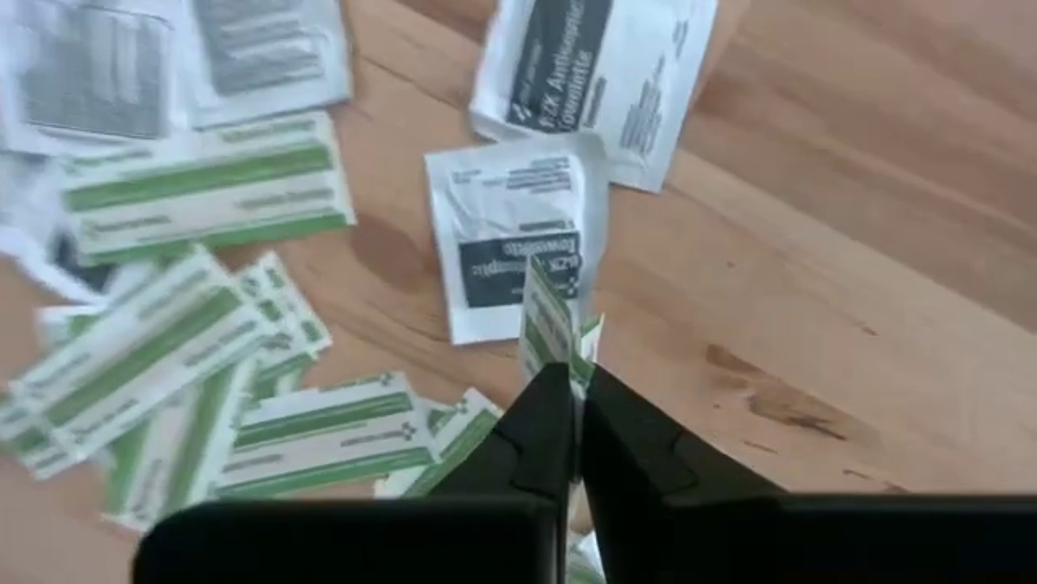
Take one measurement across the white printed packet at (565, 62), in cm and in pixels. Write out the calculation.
Physical size: about 5.6 cm
Edge pixels: (486, 40), (688, 98)
Size in pixels = sqrt((688 - 486)^2 + (98 - 40)^2) = 210 px
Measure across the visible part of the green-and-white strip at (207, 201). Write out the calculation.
Physical size: about 3.3 cm
Edge pixels: (195, 134), (215, 245)
Size in pixels = sqrt((215 - 195)^2 + (245 - 134)^2) = 113 px
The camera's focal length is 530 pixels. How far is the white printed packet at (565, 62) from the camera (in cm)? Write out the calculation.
Distance from the camera = focal length * physical size / size in pixels = 530 * 5.6 / 210 = 14.1 cm
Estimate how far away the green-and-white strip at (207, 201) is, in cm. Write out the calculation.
Distance from the camera = focal length * physical size / size in pixels = 530 * 3.3 / 113 = 15.5 cm
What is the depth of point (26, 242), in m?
0.168
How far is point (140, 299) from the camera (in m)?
0.165
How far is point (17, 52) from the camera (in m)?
0.153
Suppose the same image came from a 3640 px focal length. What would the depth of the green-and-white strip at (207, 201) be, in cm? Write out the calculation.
Distance from the camera = focal length * physical size / size in pixels = 3640 * 3.3 / 113 = 106.3 cm
